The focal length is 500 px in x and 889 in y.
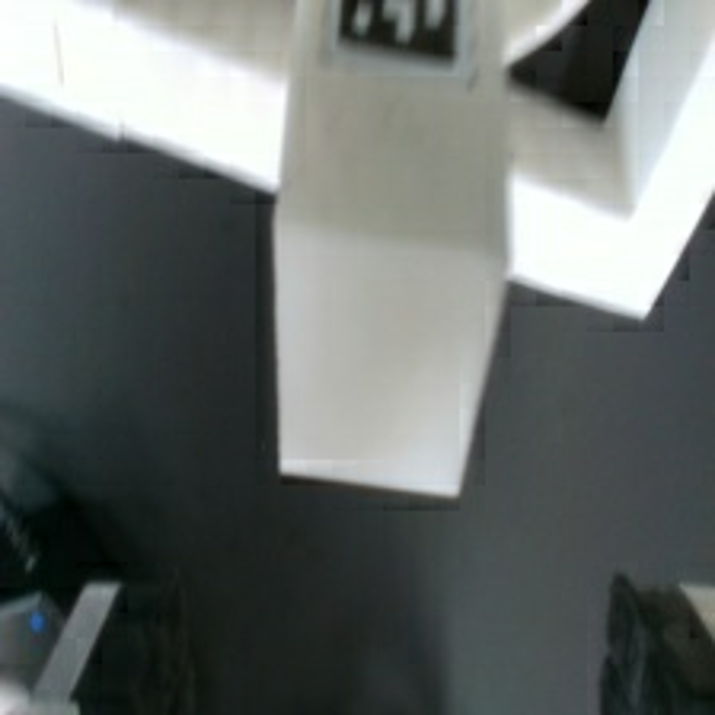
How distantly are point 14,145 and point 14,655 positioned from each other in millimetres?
171

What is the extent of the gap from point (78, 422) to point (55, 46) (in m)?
0.137

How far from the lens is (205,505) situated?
0.873 feet

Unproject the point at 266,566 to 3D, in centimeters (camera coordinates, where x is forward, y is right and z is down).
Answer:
(28.7, -5.5, 6.9)

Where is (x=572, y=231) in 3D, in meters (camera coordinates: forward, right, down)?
(0.156, 0.065, -0.021)

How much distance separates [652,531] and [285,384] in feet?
0.824

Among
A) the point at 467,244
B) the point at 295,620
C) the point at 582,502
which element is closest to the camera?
the point at 467,244

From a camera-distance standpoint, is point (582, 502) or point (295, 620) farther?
point (295, 620)

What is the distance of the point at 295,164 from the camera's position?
7.6 cm

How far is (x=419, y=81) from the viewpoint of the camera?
83 mm

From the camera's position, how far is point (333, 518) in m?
0.269

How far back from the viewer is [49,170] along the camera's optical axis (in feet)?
0.613

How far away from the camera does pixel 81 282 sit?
208mm

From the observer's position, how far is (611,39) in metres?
0.162

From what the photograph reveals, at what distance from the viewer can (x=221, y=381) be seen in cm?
23.0

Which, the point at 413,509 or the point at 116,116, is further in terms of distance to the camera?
the point at 413,509

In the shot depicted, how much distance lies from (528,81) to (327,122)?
0.371 ft

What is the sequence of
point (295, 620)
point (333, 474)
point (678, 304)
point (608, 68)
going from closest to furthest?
point (333, 474) → point (608, 68) → point (678, 304) → point (295, 620)

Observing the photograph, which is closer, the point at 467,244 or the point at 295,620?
the point at 467,244

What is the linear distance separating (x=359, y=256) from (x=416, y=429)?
0.084 ft

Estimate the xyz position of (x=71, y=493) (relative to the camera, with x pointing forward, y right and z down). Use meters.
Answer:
(0.263, -0.151, 0.041)

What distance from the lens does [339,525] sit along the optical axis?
10.65 inches
